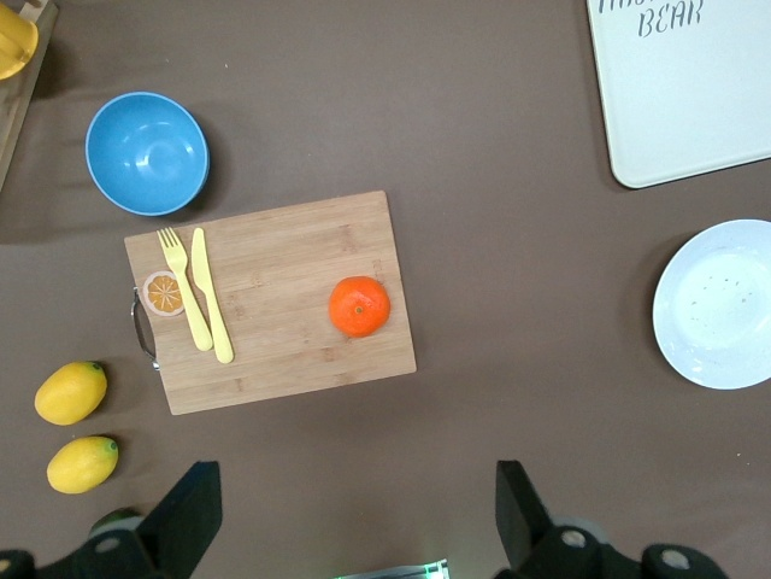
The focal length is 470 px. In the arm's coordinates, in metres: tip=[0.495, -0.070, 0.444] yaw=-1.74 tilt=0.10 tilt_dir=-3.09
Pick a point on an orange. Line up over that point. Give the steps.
Orange: at (359, 304)
Going straight down, the gripper lands at: (373, 284)
Gap right in the image ~ -0.016 m
Gap up in the image ~ -0.020 m
Image right, in the arm's axes = (cos(yaw), sin(yaw)) = (cos(-1.74), sin(-1.74)) = (-0.168, -0.986)
Image up, in the arm's axes = (-sin(yaw), cos(yaw)) = (0.986, -0.168)
Move = gap right * image right + gap up * image up = -0.016 * (-0.168, -0.986) + (-0.020) * (0.986, -0.168) = (-0.017, 0.019) m
Goal = tip + move = (0.495, -0.070) + (-0.017, 0.019) = (0.478, -0.051) m
Length of the move = sqrt((-0.017)**2 + 0.019**2) = 0.025 m
Lined up already (within 0.02 m)? 0.025 >= 0.02, so no
